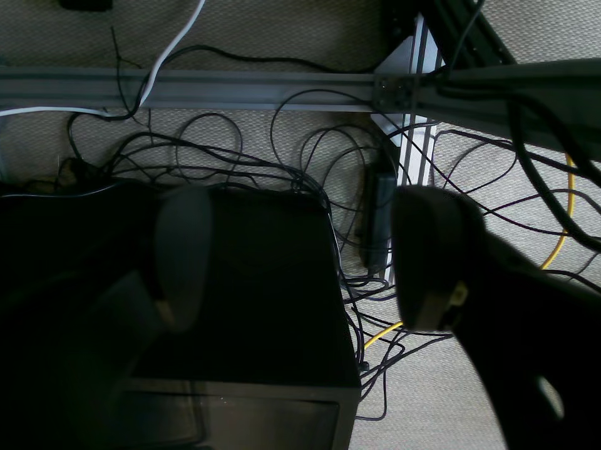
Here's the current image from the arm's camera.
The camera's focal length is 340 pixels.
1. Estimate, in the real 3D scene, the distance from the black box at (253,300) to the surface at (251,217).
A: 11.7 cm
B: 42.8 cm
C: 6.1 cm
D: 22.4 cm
D
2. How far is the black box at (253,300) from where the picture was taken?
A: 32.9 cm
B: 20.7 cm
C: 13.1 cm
A
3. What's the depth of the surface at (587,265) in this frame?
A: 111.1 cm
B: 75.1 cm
B
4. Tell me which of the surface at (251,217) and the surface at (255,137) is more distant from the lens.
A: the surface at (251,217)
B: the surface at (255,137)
B
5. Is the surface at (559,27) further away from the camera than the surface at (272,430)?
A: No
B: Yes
B
